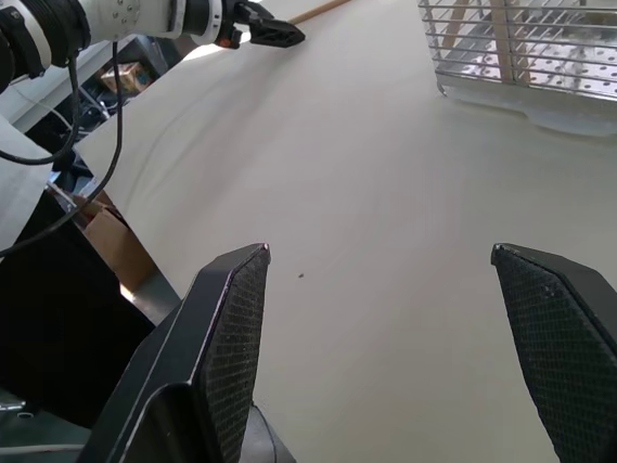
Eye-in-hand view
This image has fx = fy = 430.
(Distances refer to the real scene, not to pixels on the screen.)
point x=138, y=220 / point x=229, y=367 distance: 15 in
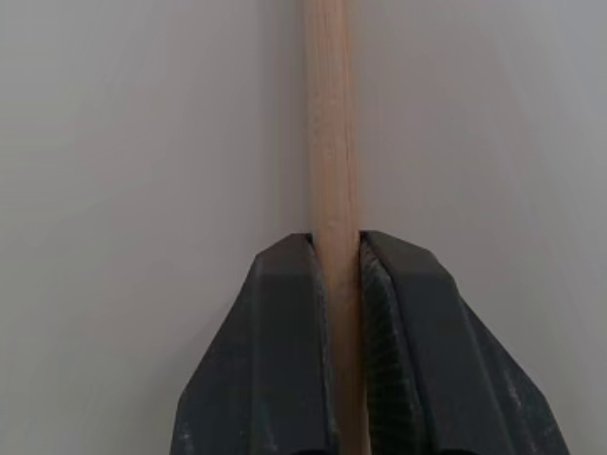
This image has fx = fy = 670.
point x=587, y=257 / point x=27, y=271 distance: 4 in
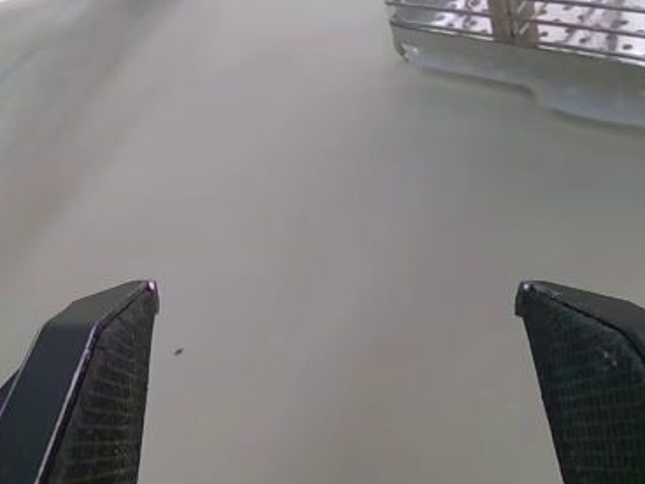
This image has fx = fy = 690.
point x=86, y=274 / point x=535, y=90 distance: 9 in
